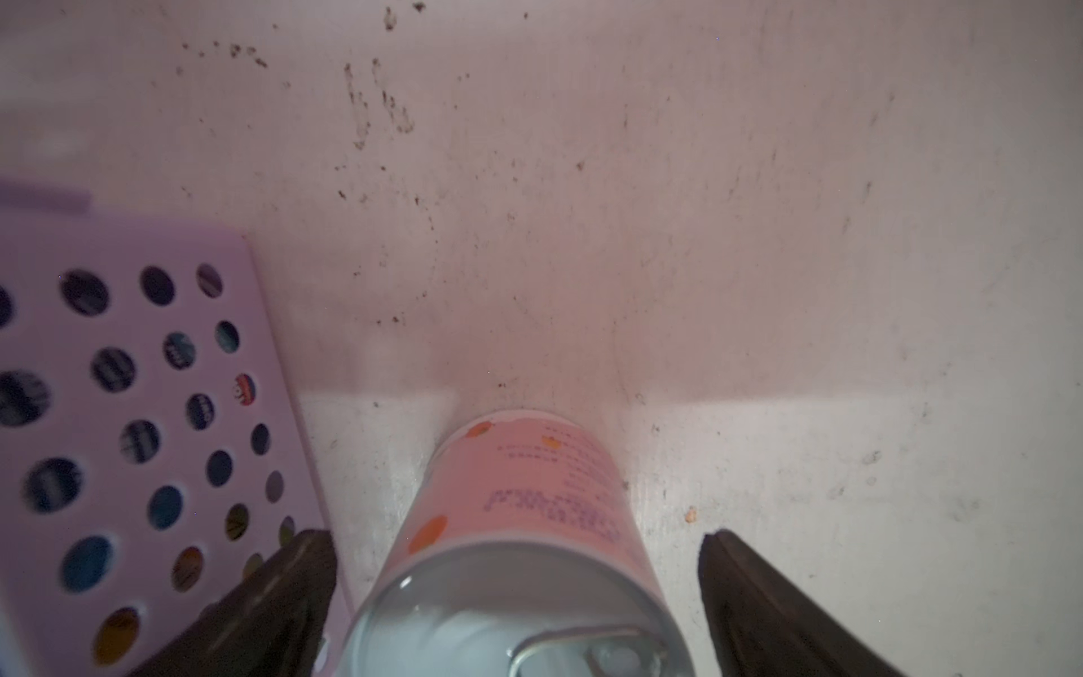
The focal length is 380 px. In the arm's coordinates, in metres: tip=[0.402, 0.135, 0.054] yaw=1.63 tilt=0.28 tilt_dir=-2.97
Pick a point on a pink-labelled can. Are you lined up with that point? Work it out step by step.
Pink-labelled can: at (528, 498)
Going straight down, the gripper lands at: (525, 553)
Error right in the picture ≈ 0.001 m
Error up in the picture ≈ 0.019 m
Picture right, in the arm's axes = (cos(yaw), sin(yaw)) = (cos(1.63), sin(1.63)) = (-0.059, 0.998)
Picture up, in the arm's axes = (-sin(yaw), cos(yaw)) = (-0.998, -0.059)
Move = error right · picture right + error up · picture up = 0.001 · (-0.059, 0.998) + 0.019 · (-0.998, -0.059) = (-0.019, 0.000) m
Goal = tip + move = (0.402, 0.135) + (-0.019, 0.000) = (0.383, 0.135) m
Distance to move = √((-0.019)² + 0.000²) = 0.019 m
Lined up (within 0.02 m)? 0.019 < 0.02, so yes
